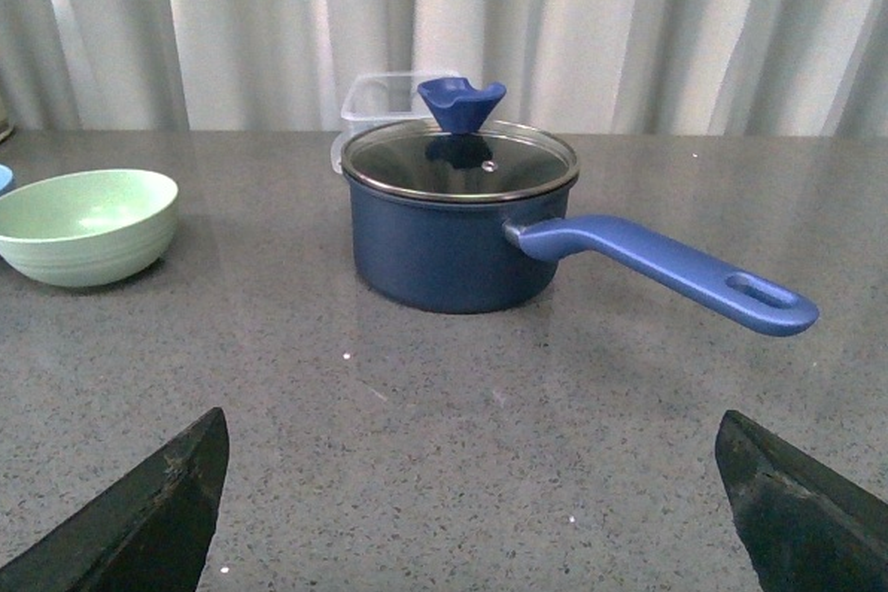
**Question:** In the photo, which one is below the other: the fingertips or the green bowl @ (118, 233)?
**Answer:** the fingertips

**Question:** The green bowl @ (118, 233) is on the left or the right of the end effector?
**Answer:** left

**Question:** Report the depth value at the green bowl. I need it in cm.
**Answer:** 40.4

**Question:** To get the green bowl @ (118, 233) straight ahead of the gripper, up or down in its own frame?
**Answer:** down

